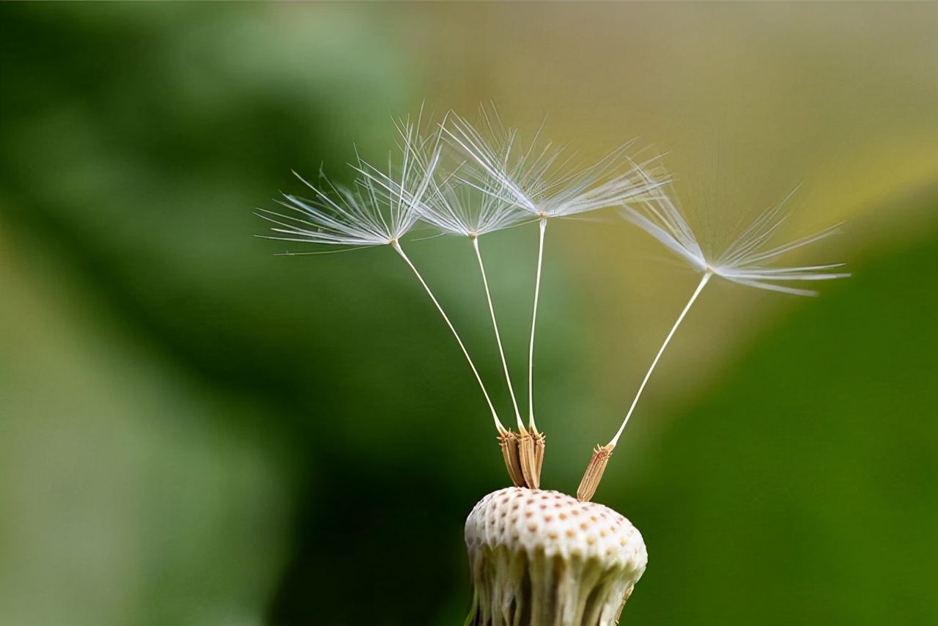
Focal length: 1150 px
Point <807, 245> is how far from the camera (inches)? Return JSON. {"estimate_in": 2.5}
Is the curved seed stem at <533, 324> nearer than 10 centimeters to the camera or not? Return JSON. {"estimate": true}
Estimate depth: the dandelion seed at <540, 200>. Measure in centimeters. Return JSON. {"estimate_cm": 6.0}
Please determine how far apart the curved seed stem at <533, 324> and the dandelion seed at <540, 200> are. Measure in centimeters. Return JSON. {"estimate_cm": 0.7}
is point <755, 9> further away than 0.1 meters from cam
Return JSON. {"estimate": false}
